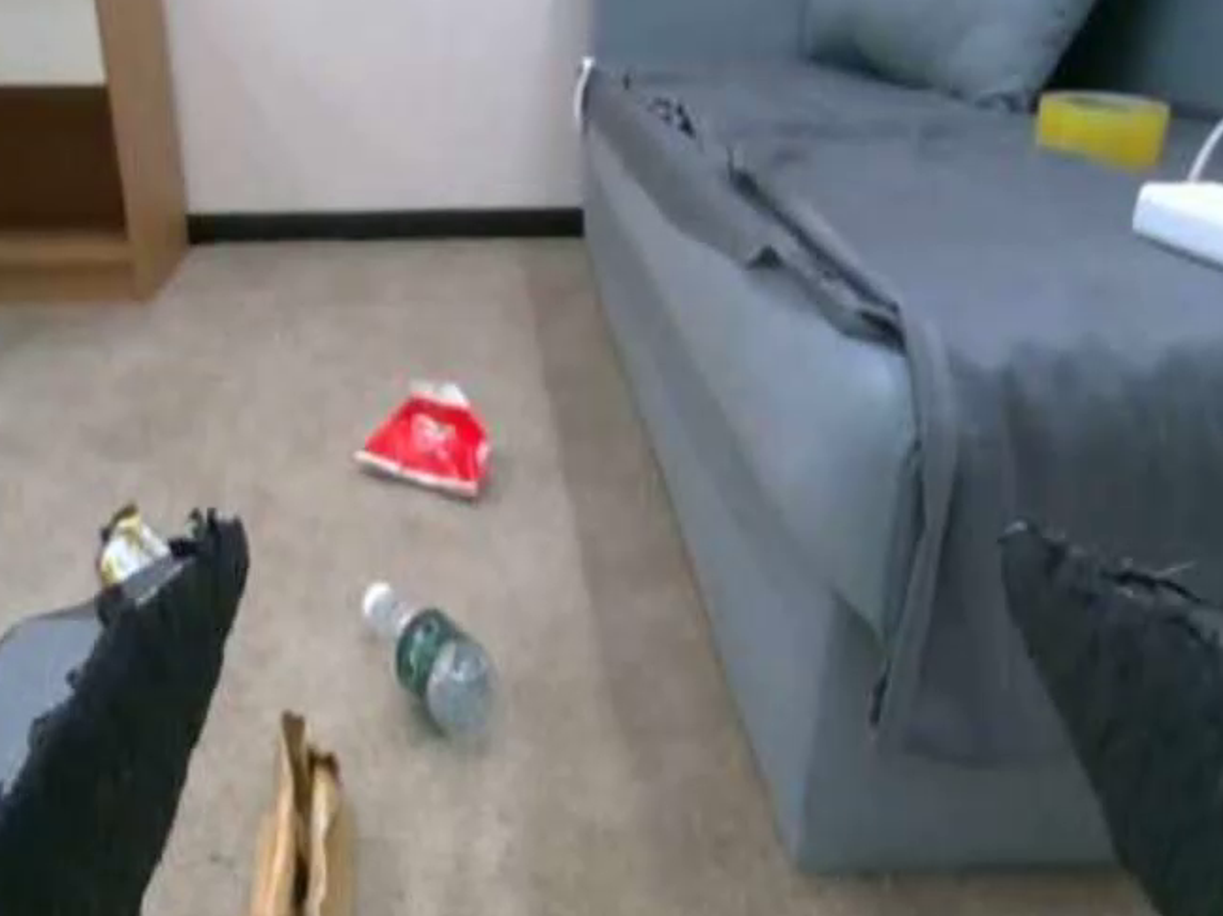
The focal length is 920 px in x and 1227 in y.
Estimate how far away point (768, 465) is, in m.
0.605
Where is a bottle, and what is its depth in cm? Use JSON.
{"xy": [443, 668], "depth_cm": 73.2}
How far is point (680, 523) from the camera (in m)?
0.979
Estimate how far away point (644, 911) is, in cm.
63.4
